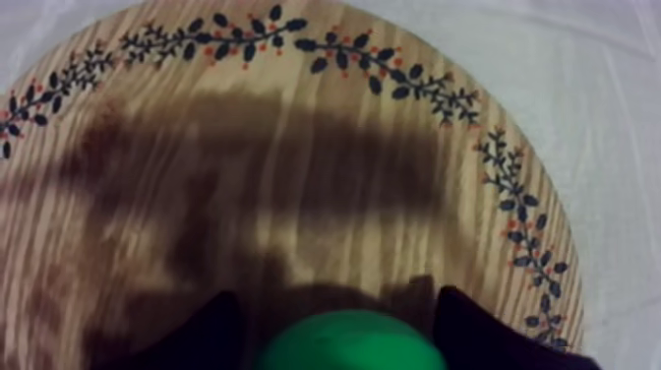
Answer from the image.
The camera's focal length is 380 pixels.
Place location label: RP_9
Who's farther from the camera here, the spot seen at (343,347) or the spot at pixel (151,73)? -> The spot at pixel (151,73).
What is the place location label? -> RP_9
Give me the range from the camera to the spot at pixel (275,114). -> 15.8 cm.
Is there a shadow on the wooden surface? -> Yes, there is.
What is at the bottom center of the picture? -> a smooth, rounded green object
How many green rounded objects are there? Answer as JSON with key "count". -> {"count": 1}
